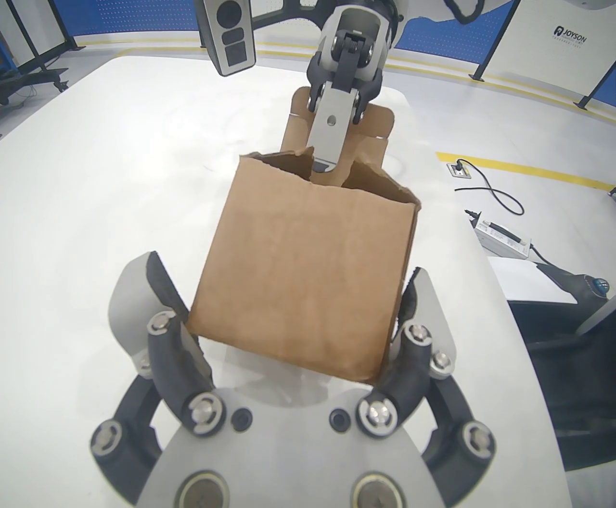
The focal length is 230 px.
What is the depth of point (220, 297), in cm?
9.5
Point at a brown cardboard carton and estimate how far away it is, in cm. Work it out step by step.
Position in the image: (302, 277)
Edges: (226, 203), (408, 256)
Apparent span = √((408 − 226)² + (256 − 203)²) = 190 px
Actual span ≈ 8.4 cm
Distance = focal length × actual span ÷ apparent span = 230 × 8.4 ÷ 190 = 10.2 cm
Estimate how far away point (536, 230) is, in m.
1.103
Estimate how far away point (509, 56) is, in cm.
217.8
